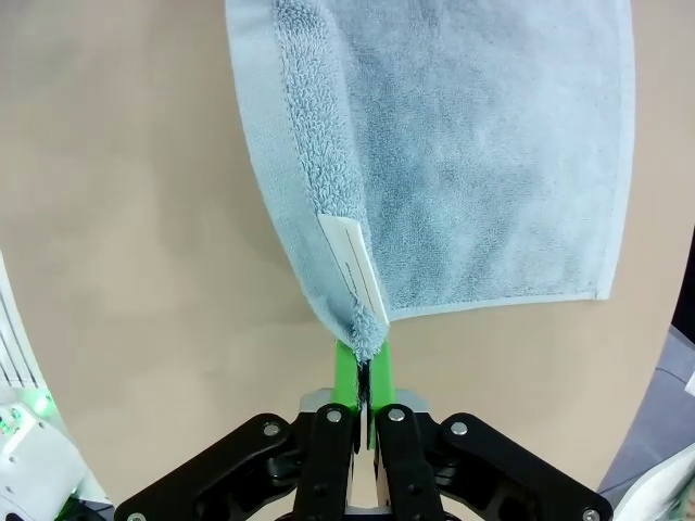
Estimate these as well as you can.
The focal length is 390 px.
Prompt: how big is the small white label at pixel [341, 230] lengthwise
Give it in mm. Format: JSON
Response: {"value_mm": 37}

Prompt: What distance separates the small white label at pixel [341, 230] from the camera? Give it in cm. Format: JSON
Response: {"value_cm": 13}

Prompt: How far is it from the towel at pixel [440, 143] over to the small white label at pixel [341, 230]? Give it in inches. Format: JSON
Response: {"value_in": 5}

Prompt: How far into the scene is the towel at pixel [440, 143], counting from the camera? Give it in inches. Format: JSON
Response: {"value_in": 9}

